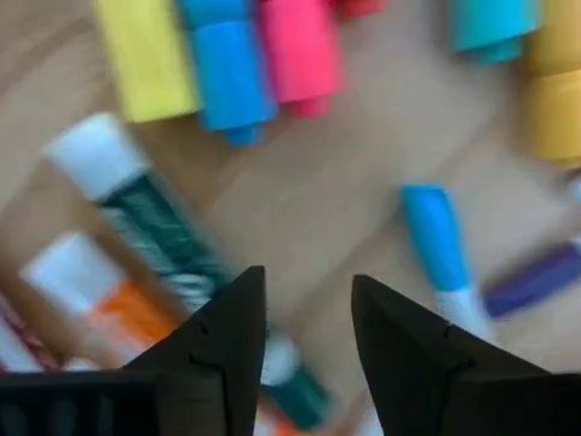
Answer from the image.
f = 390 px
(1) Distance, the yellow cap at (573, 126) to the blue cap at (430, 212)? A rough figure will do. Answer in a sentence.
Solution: The distance is about 45 mm.
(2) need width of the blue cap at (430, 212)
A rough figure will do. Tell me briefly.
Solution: Maybe 14 mm.
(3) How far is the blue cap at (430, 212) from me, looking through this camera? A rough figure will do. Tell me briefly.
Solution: Close to 121 mm.
